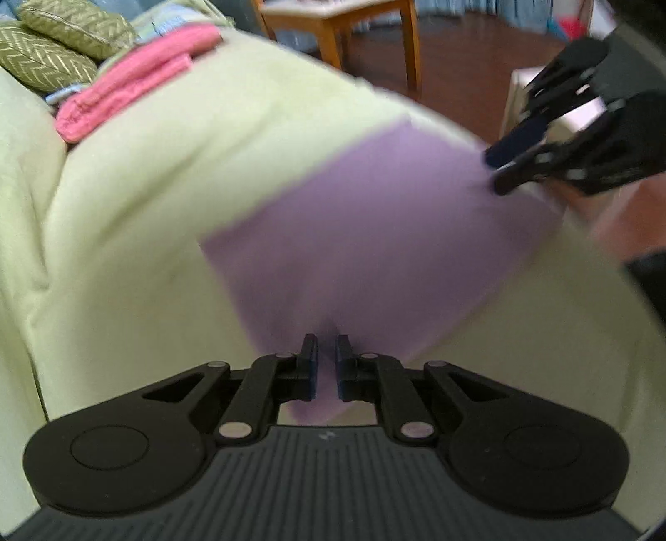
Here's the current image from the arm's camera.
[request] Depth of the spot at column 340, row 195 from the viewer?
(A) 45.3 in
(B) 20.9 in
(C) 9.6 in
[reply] C
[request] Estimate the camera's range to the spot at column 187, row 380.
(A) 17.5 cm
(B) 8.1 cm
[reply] B
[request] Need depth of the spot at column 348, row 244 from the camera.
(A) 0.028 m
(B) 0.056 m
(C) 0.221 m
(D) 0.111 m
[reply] C
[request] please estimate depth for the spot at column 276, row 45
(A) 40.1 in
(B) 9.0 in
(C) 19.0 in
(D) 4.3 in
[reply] C
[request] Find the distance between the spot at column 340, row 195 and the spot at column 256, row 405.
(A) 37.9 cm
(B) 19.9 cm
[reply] B
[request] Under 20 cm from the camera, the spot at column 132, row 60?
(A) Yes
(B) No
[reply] B
